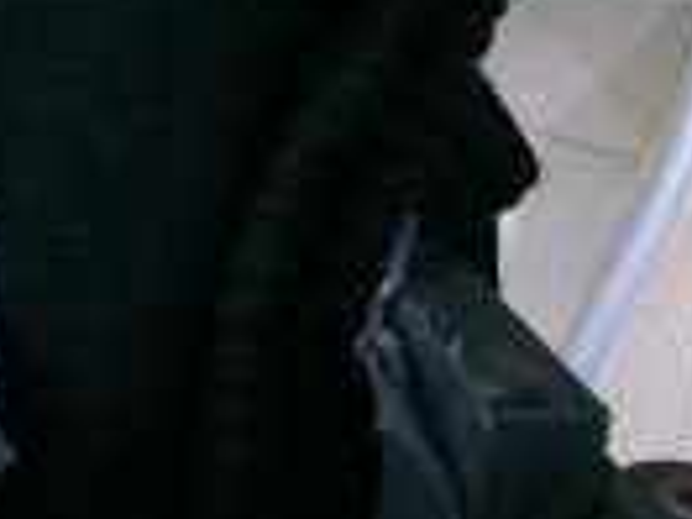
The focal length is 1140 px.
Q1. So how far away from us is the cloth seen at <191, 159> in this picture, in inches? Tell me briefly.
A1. It's about 3.4 in away.

